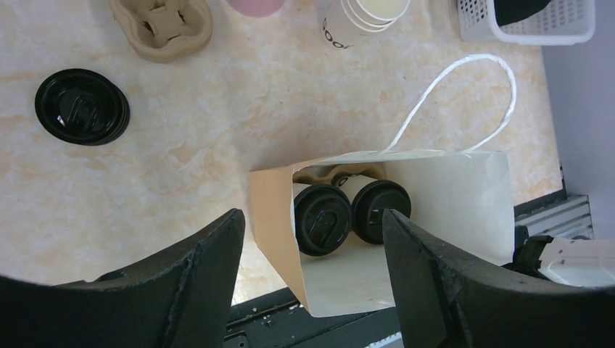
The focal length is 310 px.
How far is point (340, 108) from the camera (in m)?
0.539
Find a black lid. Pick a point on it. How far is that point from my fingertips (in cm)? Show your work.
Where the fingertips would meet: at (312, 214), depth ≈ 14.9 cm
Black lid: at (82, 108), depth ≈ 38.5 cm
Ahead = object depth − fingertip depth = 38.5 − 14.9 = 23.6 cm
Right of the fingertips ≈ -28.6 cm
Down from the fingertips ≈ -10.1 cm
Total distance = √(ahead² + right² + down²) = √(23.6² + (-28.6)² + (-10.1)²) = 38.4 cm
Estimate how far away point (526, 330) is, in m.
0.053
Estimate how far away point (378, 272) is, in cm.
33.0
